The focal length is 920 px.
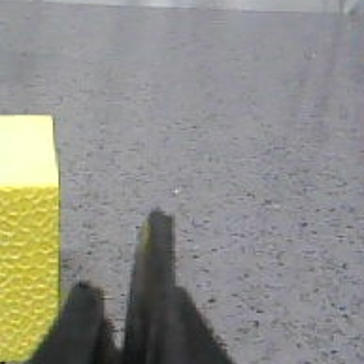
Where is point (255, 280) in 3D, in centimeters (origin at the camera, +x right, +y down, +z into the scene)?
(2.7, 3.6, 34.9)

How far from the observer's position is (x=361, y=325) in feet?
1.06

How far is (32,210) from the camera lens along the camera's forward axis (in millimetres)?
270

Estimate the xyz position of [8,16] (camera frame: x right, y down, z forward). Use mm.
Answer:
(-137, -131, 718)

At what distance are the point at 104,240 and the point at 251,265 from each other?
2.33 inches

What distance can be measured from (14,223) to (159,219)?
0.15 metres

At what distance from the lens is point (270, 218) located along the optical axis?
0.40 meters

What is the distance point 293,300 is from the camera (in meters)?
0.34

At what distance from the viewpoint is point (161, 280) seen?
0.11m

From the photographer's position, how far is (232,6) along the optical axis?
2.603ft

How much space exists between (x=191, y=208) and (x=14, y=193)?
14.7cm

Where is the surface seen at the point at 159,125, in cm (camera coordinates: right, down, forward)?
(-1.2, -3.1, 50.2)

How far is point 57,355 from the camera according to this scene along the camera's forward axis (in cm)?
9.9

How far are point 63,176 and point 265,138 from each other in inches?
4.78

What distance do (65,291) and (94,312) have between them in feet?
0.73

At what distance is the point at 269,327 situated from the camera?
0.32 m

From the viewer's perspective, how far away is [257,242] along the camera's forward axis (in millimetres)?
376

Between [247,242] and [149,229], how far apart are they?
0.828 ft
